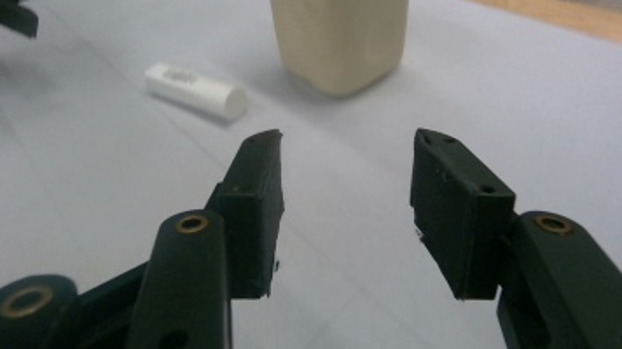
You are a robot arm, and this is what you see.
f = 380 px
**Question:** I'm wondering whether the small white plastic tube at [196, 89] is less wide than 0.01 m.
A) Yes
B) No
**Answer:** B

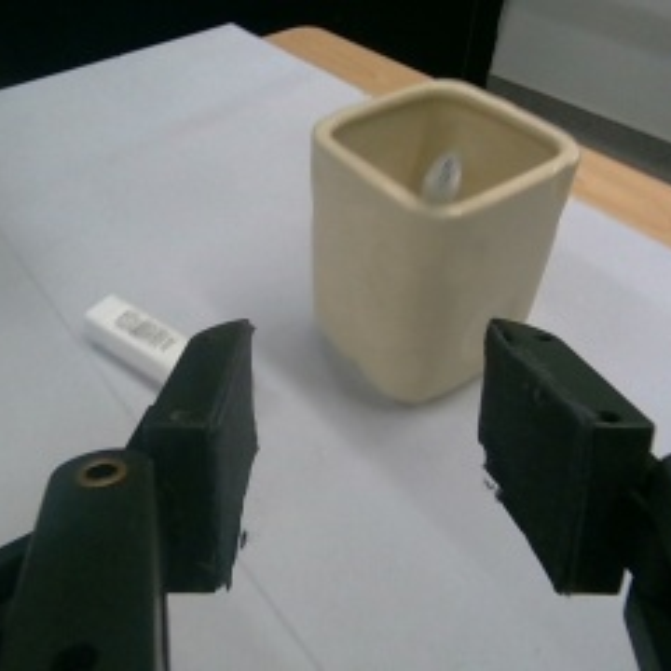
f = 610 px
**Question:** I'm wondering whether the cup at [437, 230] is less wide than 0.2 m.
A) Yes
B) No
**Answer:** A

